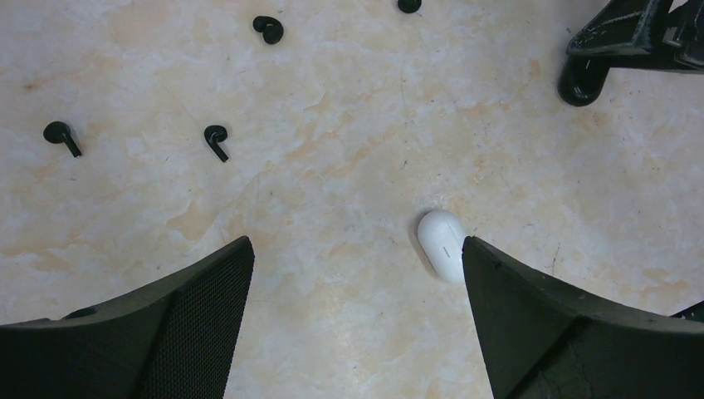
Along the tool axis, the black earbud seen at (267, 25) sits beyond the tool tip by 23 centimeters.
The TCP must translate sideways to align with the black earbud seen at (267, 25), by 8 centimeters left.
